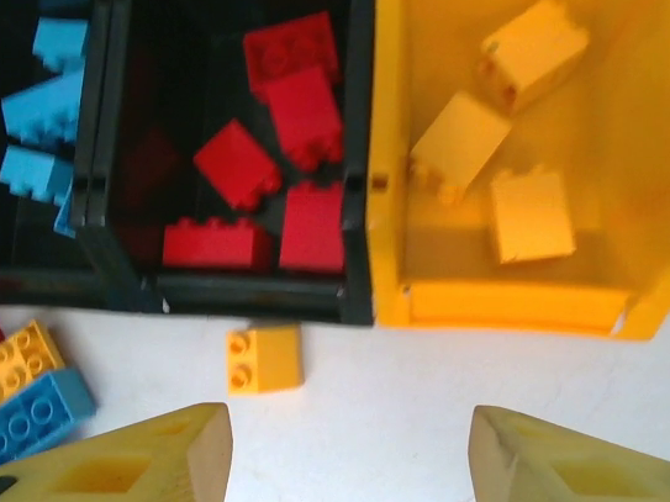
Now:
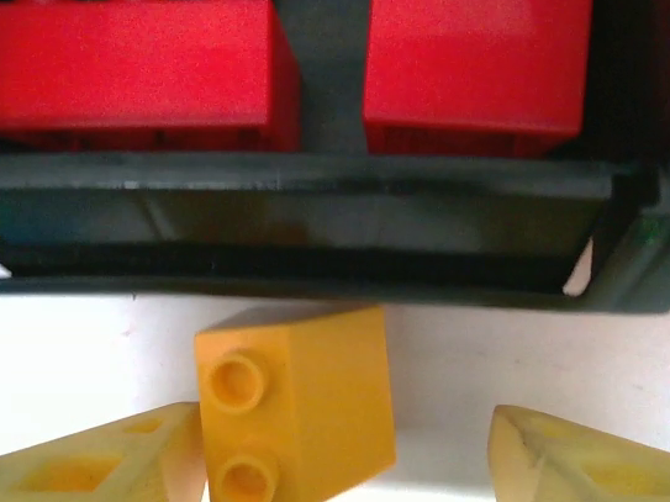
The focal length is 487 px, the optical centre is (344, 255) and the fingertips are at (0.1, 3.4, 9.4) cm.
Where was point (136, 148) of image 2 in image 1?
[211, 270]
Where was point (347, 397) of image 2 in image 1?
[277, 356]
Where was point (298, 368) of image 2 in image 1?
[258, 343]
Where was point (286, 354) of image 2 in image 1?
[254, 339]
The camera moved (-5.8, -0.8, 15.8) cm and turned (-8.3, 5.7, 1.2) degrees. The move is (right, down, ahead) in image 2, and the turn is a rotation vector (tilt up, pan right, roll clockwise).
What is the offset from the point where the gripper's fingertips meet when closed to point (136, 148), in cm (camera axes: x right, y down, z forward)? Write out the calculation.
In image 1: (211, 270)
Lens distortion: small
With the camera's turn undone = (211, 270) rotated by (8.3, -5.7, -1.2) degrees = (156, 202)
Shift in y = 202 - 148 = 54 px
Pixels from centre = 202 - 255 = -53 px
Depth = (focal length · move down - pixels from centre · move ahead) / shift = (487 · (-0.8) - (-53) · 15.8) / 54 = (-389.6 - (-837.4)) / 54 = 447.8 / 54 = 8.3 cm
Right of the camera = (x - centre x) · depth / focal length = (136 - 344) · 8.3 / 487 = -3.5 cm
Down from the camera = (y - centre y) · depth / focal length = (148 - 255) · 8.3 / 487 = -1.8 cm
From the fingertips = (right, down, depth) - fingertips = (-3.5, -1.8, 8.3) - (0.1, 3.4, 9.4) = (-3.6, -5.2, -1.1) cm
If I closed now, would that point be between the fingertips? no
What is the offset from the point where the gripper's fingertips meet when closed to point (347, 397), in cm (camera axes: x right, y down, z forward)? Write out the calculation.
In image 1: (277, 356)
Lens distortion: small
With the camera's turn undone = (277, 356) rotated by (8.3, -5.7, -1.2) degrees = (230, 287)
Shift in x = 230 - 347 = -117 px
Pixels from centre = 230 - 344 = -114 px
Depth = (focal length · move right - pixels from centre · move ahead) / shift = (487 · (-5.8) - (-114) · 15.8) / (-117) = (-2824.6 - (-1801.2)) / (-117) = -1023.4 / (-117) = 8.7 cm
Right of the camera = (x - centre x) · depth / focal length = (347 - 344) · 8.7 / 487 = 0.1 cm
Down from the camera = (y - centre y) · depth / focal length = (397 - 255) · 8.7 / 487 = 2.5 cm
From the fingertips = (right, down, depth) - fingertips = (0.1, 2.5, 8.7) - (0.1, 3.4, 9.4) = (0.0, -0.9, -0.7) cm
If I closed now, would that point be between the fingertips? maybe
